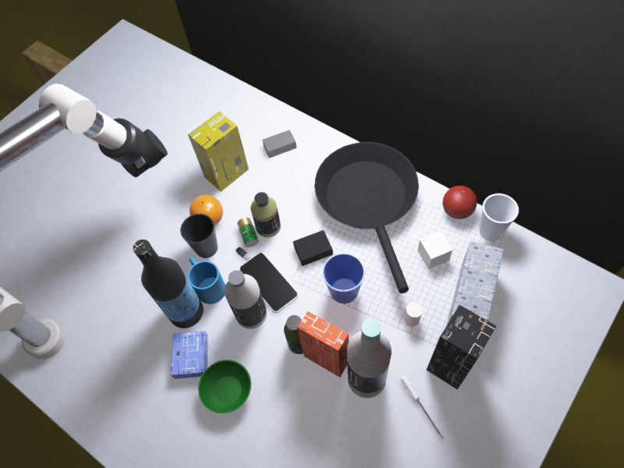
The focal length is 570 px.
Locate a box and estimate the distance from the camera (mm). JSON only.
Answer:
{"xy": [189, 354], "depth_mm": 1158}

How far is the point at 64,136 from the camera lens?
1.497 metres

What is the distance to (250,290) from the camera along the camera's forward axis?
1089 mm

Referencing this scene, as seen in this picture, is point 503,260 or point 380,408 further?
point 503,260

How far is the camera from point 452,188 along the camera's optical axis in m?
1.276

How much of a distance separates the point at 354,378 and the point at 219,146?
584 millimetres

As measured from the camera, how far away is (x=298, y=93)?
1835 millimetres

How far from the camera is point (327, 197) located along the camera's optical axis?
135.0 cm

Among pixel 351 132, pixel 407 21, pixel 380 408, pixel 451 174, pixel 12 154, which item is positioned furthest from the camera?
pixel 351 132

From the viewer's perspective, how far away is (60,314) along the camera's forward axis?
4.101 ft

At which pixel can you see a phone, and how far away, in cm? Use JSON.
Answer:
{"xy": [270, 282], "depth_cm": 124.8}

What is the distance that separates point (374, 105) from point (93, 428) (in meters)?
1.097

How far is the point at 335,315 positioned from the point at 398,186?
35.4 centimetres

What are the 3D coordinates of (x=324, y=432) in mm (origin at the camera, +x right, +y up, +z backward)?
(23, -382, -1096)

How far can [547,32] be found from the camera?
1.125 metres

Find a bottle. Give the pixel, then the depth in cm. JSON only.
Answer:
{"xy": [368, 359], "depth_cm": 94.2}

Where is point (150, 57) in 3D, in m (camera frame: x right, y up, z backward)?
(-0.458, 0.503, -1.622)

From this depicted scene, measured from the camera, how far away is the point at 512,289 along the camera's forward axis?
1.215 metres

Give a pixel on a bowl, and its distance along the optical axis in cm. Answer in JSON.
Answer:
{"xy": [225, 386], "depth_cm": 114.7}

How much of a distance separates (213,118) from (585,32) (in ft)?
2.538

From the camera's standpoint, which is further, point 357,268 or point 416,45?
point 416,45
